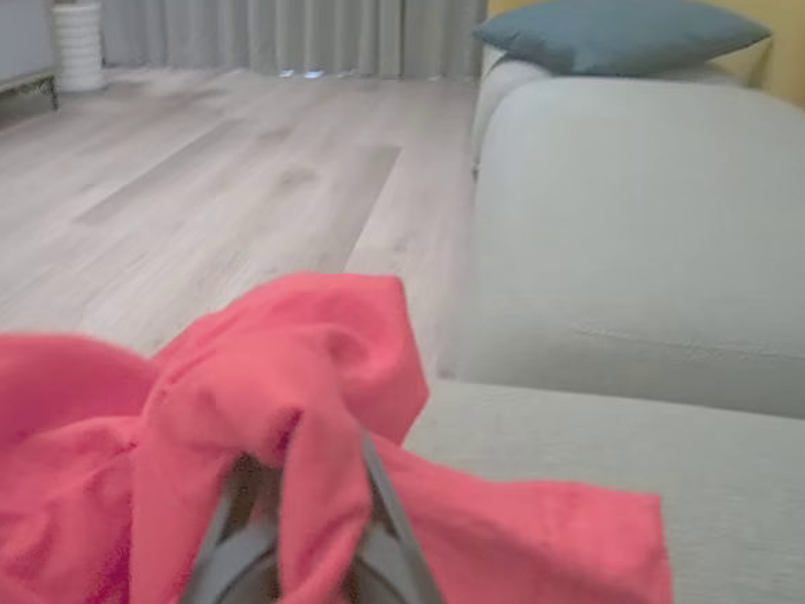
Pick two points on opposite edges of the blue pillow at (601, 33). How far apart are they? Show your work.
Actual span: about 64.3 cm
Endpoints: (475, 33), (769, 33)
Span in the image = 769 - 475 = 294 px
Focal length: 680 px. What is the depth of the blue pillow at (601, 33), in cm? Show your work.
Distance from the camera = focal length * actual span / span in the image = 680 * 64.3 / 294 = 148.7 cm
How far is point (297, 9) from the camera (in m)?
3.432
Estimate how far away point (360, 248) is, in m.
1.543
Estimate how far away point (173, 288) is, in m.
1.372
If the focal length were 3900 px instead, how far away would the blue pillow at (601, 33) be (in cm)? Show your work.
Distance from the camera = focal length * actual span / span in the image = 3900 * 64.3 / 294 = 853.0 cm
